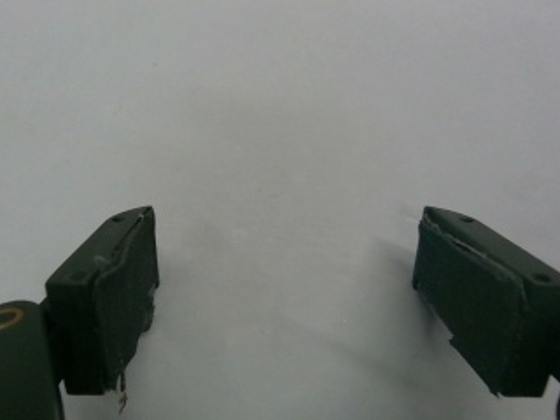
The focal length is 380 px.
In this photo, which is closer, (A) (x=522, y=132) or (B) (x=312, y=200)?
(B) (x=312, y=200)

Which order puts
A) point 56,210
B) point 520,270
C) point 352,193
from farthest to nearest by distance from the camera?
point 352,193 → point 56,210 → point 520,270

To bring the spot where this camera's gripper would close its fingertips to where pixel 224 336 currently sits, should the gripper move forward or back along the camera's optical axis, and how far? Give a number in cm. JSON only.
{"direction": "back", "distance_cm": 2.6}

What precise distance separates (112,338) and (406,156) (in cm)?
10.7

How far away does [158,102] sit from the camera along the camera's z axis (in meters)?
0.130

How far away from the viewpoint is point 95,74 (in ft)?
0.443

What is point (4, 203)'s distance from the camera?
0.099 m

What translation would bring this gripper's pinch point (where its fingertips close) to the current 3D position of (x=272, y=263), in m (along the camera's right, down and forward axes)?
(-0.003, 0.007, -0.014)

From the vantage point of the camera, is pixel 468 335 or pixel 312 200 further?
pixel 312 200

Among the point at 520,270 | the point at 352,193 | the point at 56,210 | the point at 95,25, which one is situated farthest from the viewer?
the point at 95,25

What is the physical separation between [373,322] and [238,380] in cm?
3.4

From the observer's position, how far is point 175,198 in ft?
0.346

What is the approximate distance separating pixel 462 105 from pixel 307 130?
2.44 inches

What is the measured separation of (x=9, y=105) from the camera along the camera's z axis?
0.125m

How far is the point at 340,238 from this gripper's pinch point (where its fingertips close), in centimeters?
1.7

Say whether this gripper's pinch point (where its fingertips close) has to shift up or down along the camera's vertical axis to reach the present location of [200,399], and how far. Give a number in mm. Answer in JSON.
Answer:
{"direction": "down", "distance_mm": 34}

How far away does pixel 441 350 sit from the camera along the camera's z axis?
8.8 cm

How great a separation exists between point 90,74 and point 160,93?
0.090 feet

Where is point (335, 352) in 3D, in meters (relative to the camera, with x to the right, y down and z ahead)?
(0.012, 0.032, 0.086)

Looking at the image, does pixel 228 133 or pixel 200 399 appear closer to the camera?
pixel 200 399

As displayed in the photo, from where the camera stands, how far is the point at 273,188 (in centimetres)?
10.7

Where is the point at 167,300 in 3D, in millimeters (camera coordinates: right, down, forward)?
(-27, 22, 89)

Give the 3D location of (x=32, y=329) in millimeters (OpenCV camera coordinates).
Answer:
(-38, 18, 55)

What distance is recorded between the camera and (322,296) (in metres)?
0.106

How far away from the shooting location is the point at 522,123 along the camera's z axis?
146mm

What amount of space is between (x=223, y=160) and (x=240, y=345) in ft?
0.179

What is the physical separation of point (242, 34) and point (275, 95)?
0.042 m
